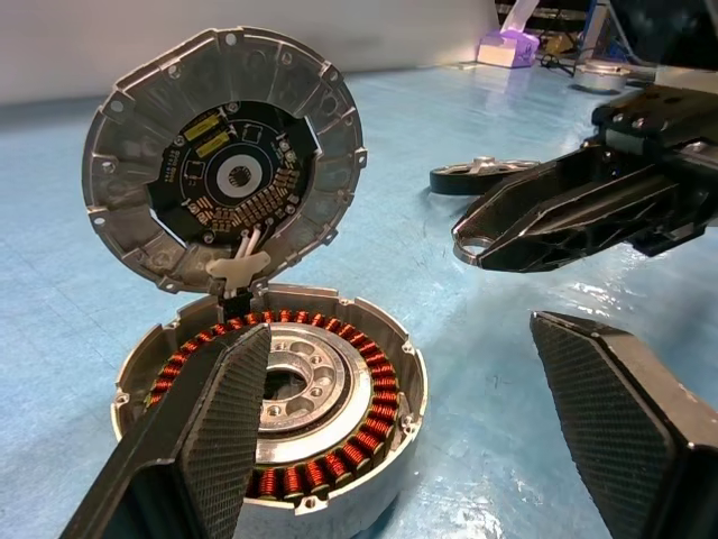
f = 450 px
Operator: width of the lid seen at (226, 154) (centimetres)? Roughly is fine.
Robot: 9
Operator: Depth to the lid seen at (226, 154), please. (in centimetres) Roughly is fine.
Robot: 14
